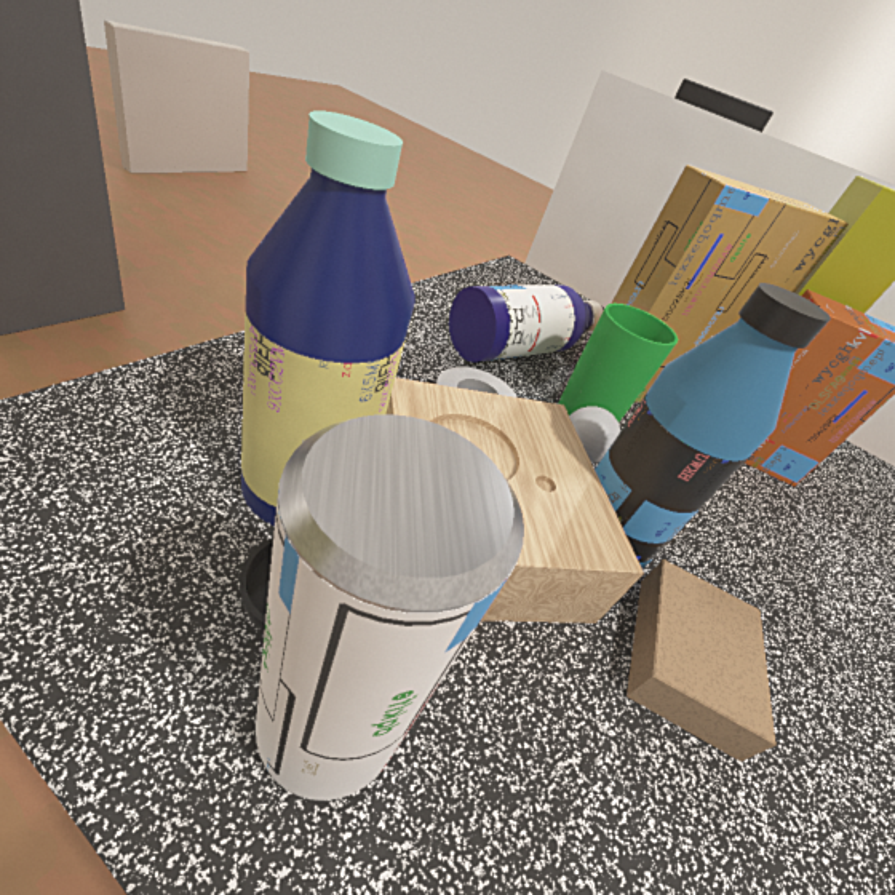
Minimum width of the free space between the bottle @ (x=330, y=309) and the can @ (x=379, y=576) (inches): 2.4 in
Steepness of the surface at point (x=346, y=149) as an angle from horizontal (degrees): 90 deg
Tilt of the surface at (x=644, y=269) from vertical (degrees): 0 deg
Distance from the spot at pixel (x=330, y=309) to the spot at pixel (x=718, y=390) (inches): 6.4 in
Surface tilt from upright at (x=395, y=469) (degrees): 90 deg
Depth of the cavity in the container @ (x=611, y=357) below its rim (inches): 3.2 in
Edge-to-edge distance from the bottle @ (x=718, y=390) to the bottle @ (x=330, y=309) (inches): 4.8 in
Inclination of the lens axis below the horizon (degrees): 39 deg
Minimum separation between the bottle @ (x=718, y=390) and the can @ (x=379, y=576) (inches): 5.3 in
